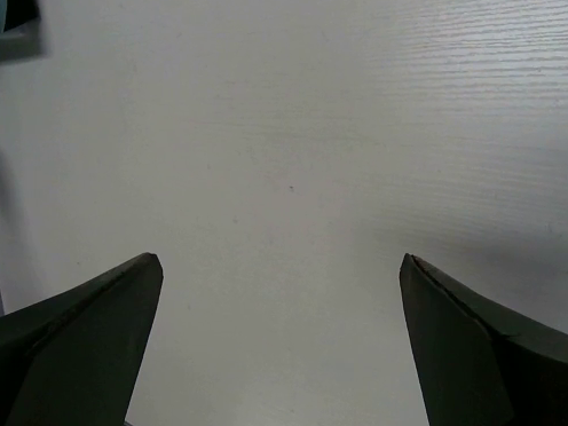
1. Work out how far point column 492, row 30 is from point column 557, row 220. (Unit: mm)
about 114 millimeters
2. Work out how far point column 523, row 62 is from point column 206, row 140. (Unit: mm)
about 254 millimeters
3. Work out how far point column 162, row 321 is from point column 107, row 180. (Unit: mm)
about 166 millimeters
